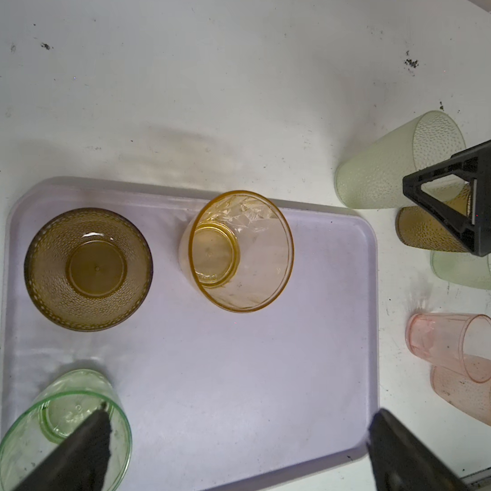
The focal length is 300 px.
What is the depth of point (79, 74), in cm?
26.8
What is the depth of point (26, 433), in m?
0.24
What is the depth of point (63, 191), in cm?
25.0
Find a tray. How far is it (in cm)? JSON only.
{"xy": [247, 393], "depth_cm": 31.5}
